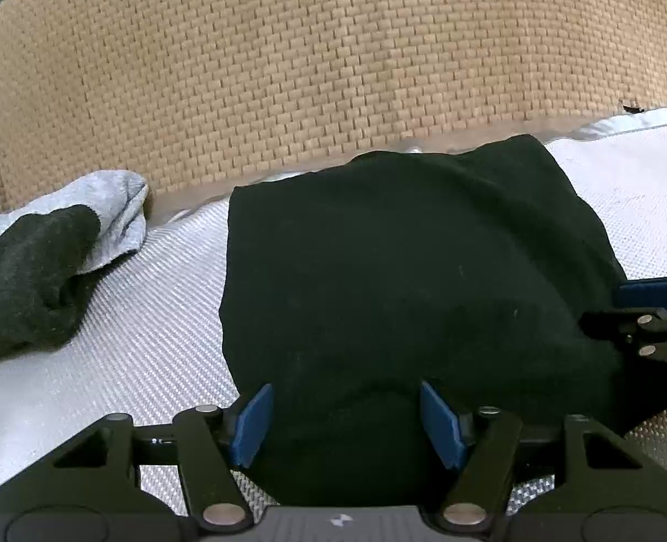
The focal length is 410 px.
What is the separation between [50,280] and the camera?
0.256 metres

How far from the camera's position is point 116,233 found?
37.6 centimetres

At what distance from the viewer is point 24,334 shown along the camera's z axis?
0.229m

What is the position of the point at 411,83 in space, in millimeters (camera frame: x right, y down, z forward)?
(79, -196, 388)

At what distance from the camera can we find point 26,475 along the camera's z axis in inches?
2.20

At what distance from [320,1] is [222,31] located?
0.340 ft

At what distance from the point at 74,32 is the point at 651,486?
0.550m

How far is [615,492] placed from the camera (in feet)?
0.170

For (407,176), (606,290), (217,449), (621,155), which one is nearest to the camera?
(217,449)

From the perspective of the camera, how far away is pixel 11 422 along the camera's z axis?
23.0 centimetres

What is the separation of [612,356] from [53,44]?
0.571m

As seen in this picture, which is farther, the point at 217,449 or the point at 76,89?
the point at 76,89

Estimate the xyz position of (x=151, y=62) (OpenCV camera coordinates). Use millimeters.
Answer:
(-196, -227, 367)

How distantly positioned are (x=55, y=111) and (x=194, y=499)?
489 mm

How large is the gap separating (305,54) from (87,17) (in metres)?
0.260

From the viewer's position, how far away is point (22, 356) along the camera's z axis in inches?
11.43

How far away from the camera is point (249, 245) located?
208 mm

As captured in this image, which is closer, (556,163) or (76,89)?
(556,163)

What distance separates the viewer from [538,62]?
38.1 cm

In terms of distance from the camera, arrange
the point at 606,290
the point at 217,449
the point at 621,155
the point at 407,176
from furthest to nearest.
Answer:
the point at 621,155 > the point at 407,176 > the point at 606,290 > the point at 217,449

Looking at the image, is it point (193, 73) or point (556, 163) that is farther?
point (193, 73)

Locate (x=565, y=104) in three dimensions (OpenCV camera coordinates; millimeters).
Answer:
(269, -201, 396)

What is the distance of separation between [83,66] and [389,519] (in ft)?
1.643
